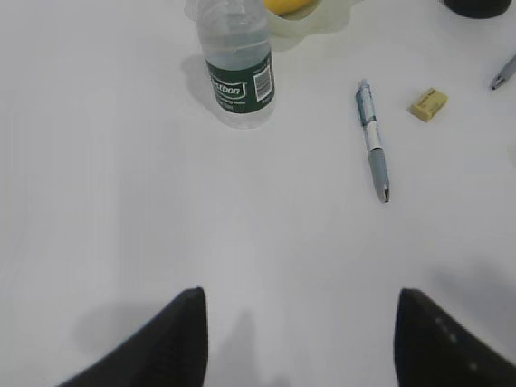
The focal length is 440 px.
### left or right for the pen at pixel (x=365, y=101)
Right.

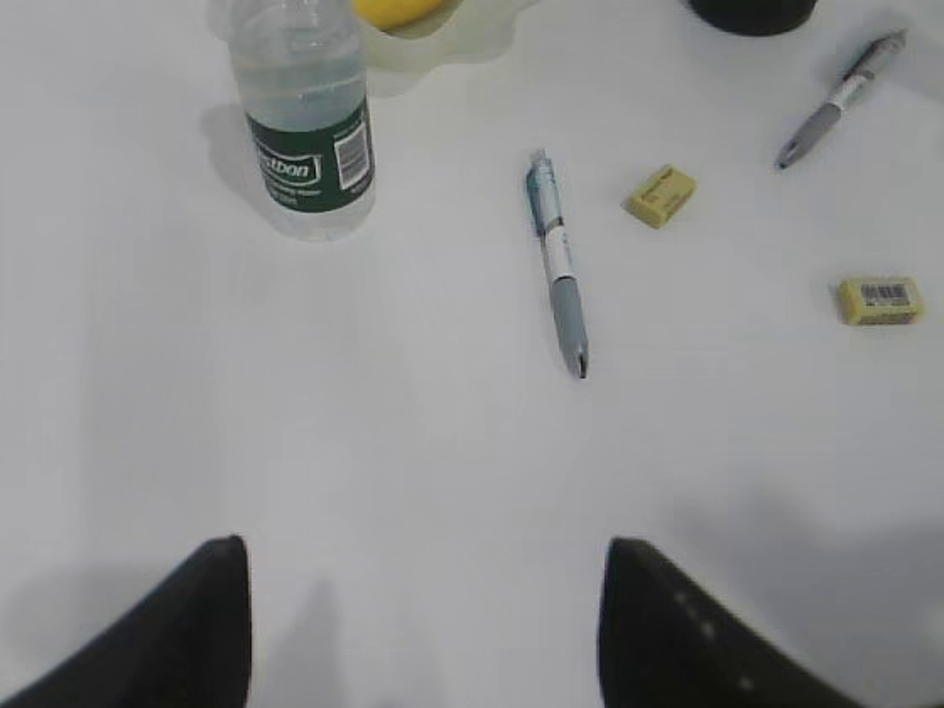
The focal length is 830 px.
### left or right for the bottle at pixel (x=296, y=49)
Left.

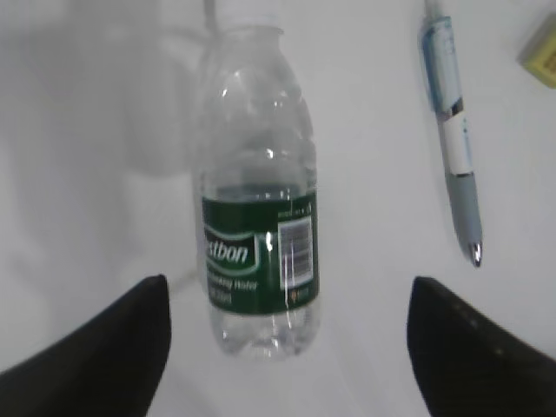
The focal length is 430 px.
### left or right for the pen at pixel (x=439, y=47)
Right.

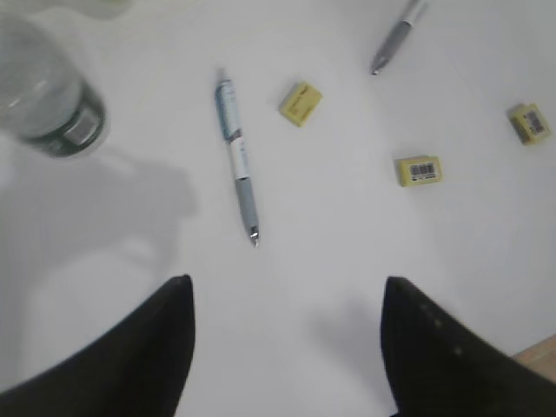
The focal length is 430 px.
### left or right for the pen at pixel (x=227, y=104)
Left.

